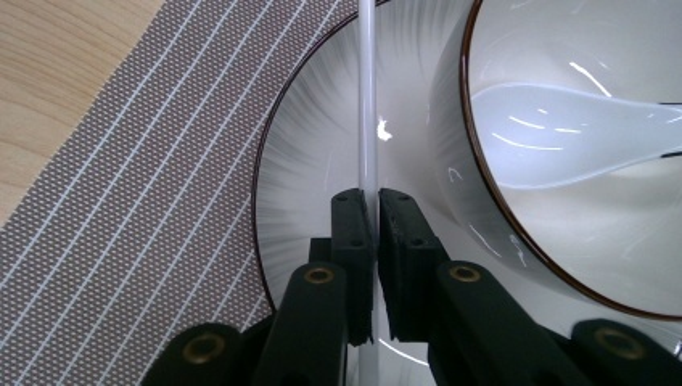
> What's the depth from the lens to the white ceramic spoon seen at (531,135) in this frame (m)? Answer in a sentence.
From the viewpoint of this photo, the white ceramic spoon seen at (531,135) is 0.13 metres away.
